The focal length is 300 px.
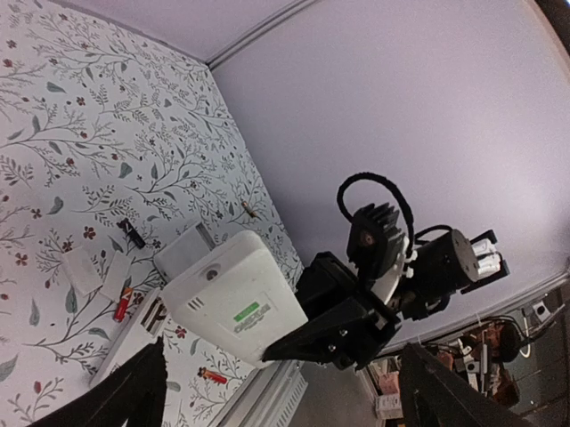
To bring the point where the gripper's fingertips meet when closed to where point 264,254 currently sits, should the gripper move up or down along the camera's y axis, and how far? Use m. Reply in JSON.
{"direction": "up", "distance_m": 0.032}

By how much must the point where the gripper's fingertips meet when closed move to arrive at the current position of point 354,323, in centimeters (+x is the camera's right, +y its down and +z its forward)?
(5.3, 3.3, 11.8)

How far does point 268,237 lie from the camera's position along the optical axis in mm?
695

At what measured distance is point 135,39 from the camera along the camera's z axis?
53.1 centimetres

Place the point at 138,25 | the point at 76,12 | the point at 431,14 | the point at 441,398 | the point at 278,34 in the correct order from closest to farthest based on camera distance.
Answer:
the point at 441,398
the point at 76,12
the point at 138,25
the point at 431,14
the point at 278,34

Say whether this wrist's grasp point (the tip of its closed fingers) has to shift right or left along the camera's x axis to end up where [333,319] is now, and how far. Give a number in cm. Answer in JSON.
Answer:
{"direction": "right", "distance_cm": 3.7}

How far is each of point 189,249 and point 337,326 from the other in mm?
275

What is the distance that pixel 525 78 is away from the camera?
0.574 metres

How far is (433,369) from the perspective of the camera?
0.072 metres

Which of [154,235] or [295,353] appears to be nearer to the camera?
[295,353]

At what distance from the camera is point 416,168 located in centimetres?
71.8

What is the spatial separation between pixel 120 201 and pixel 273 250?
15.58 inches

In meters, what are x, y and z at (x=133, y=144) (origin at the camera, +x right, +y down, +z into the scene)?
(-0.230, -0.100, 0.423)

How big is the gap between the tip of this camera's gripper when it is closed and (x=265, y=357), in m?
0.116

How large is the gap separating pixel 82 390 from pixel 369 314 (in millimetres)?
271

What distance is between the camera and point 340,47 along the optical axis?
2.439 ft

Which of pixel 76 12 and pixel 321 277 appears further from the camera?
pixel 76 12

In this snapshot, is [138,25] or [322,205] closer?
[138,25]

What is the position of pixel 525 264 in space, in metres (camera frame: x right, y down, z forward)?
(0.660, 0.150, 0.635)

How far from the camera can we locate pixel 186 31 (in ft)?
2.188

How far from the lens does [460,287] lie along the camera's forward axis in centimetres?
24.6

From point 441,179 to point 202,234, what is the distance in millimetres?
590

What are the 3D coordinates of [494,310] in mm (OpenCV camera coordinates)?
(586, 280, 669)

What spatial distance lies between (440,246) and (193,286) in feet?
0.763

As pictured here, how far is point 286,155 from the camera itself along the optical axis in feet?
2.735

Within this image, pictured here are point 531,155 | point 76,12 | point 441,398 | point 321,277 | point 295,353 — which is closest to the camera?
point 441,398

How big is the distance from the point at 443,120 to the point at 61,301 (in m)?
0.828
